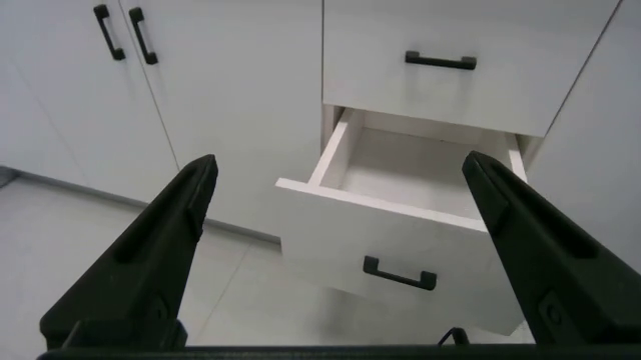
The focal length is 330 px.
Of pixel column 483, row 71 and pixel column 77, row 255, which sits deeper in the scene?
Answer:
Pixel column 77, row 255.
From this vantage point, how far off is pixel column 416, row 21 in inches?
Answer:
Roughly 19.2 inches.
Give me the range from the camera to pixel column 204, row 297. (Unit: inches)
Answer:
Roughly 34.8 inches.
In this picture, how far from the camera is pixel column 252, row 193 in inches?
Answer:
Roughly 32.5 inches.
How far off is pixel column 252, row 193 from pixel column 77, row 255 in inches?
Answer:
Roughly 23.5 inches.
In terms of distance to the camera, which is greater: pixel column 74, row 221 or pixel column 271, row 282?
Answer:
Pixel column 74, row 221.
Length of the straight line joining pixel column 271, row 282 and pixel column 204, row 297 in inches?
Answer:
Roughly 7.1 inches.
